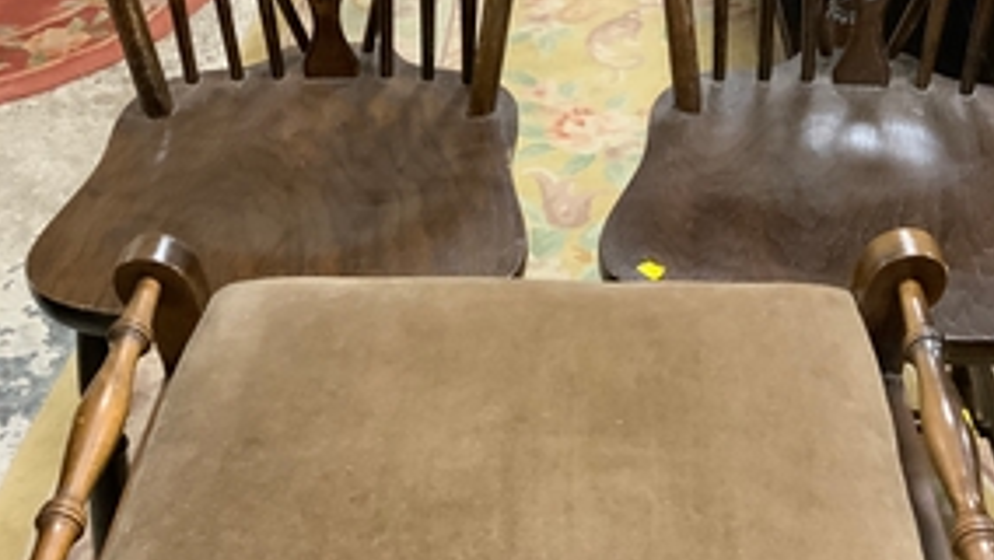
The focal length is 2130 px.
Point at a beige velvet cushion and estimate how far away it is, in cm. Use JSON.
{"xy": [519, 533], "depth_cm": 124.0}
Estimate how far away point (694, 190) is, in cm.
165.3
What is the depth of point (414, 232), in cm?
162.1
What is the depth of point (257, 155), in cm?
171.1
